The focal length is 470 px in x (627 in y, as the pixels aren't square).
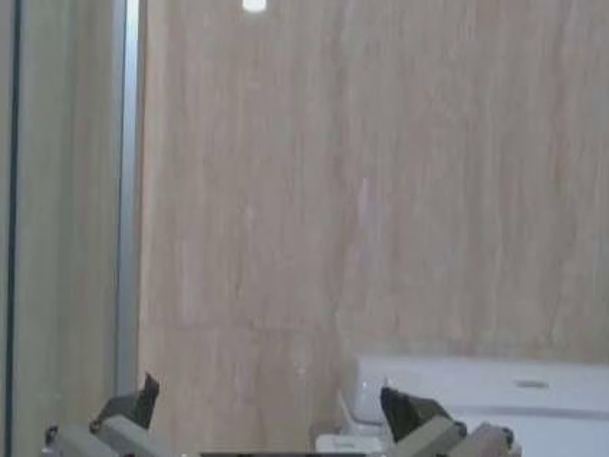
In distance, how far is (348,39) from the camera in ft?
2.860

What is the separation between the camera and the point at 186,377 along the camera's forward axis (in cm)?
80.3

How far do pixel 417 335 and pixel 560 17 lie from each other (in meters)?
0.496

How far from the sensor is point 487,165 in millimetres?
898

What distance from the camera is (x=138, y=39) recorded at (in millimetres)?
810

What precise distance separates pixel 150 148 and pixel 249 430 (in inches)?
16.50

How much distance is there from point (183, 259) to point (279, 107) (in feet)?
0.887

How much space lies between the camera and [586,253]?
0.910 meters

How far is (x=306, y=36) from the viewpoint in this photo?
86.3 cm

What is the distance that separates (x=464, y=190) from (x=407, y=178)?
10.6 cm

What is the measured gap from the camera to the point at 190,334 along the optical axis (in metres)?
0.813

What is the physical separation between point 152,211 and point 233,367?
0.255m

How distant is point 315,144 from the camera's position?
0.865 metres

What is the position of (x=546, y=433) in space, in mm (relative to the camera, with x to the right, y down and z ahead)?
(255, 165, 524)

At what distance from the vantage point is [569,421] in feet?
1.726

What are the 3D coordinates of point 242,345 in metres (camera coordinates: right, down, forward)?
(-0.116, 0.158, 0.827)

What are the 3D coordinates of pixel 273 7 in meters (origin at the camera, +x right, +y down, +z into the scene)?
(-0.061, -0.297, 0.855)

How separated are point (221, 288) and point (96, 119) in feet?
0.985
